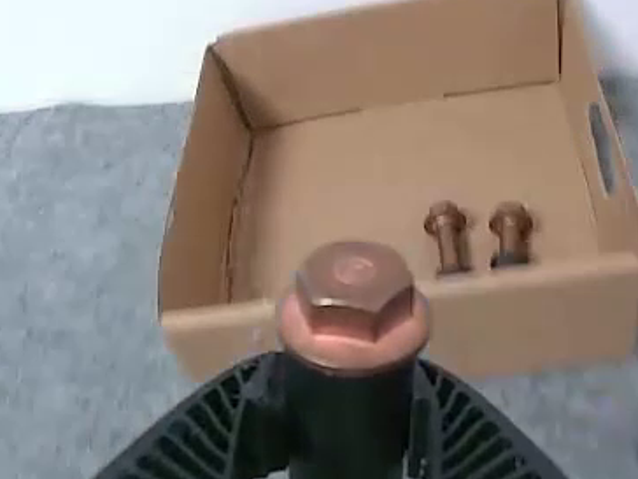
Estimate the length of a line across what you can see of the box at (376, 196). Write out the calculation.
Real size ≈ 19.7 cm
Opposite edges: (167, 228), (625, 160)
Size in the image = √((625 − 167)² + (228 − 160)²) = 463 px
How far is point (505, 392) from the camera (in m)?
0.336
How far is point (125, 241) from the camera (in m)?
0.433
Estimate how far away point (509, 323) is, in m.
0.308
